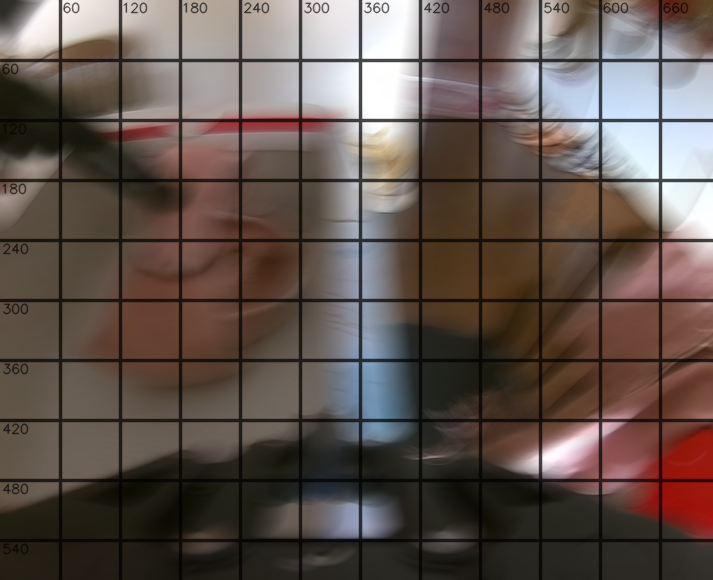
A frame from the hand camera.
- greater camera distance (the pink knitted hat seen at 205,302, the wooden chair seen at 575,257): the wooden chair
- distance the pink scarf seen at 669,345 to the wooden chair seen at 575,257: 54 inches
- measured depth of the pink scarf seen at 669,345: 13 inches
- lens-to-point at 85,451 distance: 7 inches
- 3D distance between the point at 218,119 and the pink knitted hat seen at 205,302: 6 inches
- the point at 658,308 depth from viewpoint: 14 inches
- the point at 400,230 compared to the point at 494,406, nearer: the point at 494,406
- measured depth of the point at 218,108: 21 inches
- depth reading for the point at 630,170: 65 inches
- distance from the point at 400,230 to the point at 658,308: 47 inches
